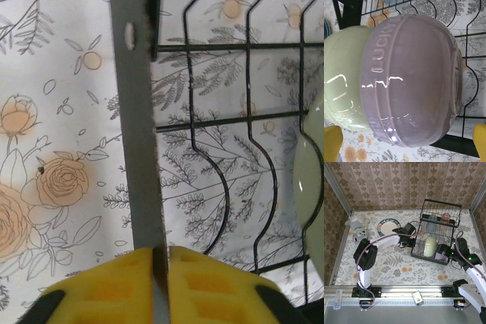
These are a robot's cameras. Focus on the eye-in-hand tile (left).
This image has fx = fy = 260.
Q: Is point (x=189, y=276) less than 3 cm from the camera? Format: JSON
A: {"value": false}
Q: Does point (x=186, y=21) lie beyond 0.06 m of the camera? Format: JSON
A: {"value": true}
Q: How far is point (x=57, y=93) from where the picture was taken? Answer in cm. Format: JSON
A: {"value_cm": 13.2}
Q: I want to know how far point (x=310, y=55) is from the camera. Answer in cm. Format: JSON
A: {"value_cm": 18.0}
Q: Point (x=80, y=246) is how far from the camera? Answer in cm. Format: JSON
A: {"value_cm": 14.5}
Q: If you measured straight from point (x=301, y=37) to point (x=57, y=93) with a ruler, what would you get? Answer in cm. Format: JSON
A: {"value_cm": 16.0}
